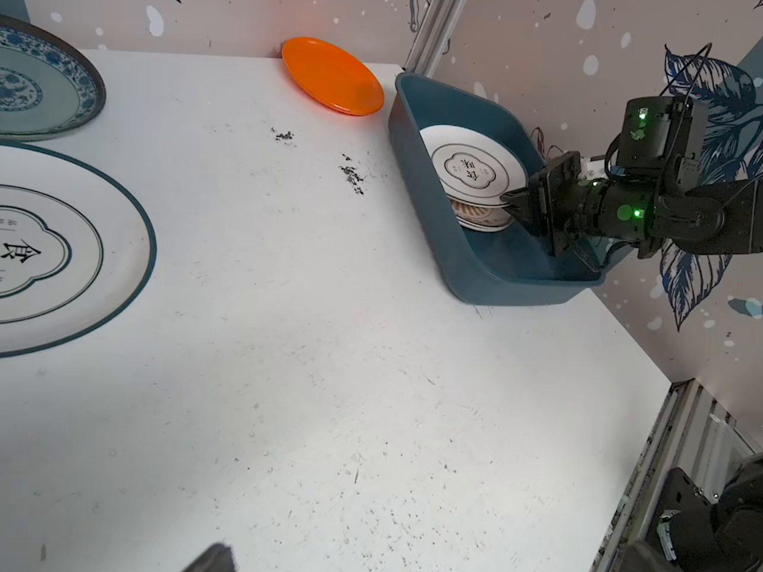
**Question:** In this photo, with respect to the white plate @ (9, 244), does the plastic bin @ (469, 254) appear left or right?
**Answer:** Right

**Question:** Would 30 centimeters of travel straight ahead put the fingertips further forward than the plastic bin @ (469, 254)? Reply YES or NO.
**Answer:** NO

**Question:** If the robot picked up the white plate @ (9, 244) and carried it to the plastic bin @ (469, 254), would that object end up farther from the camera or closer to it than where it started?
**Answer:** Farther

